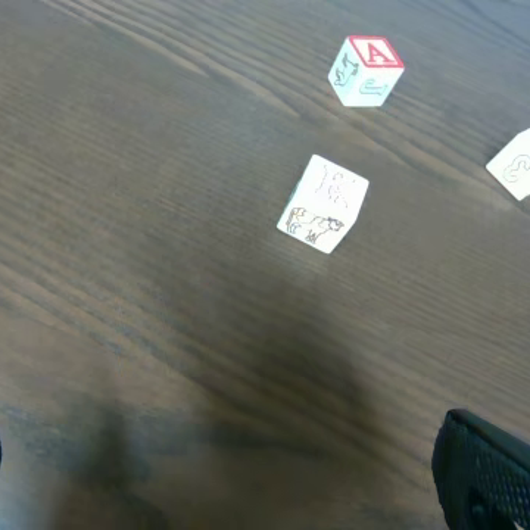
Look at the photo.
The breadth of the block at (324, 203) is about 1.2 inches.
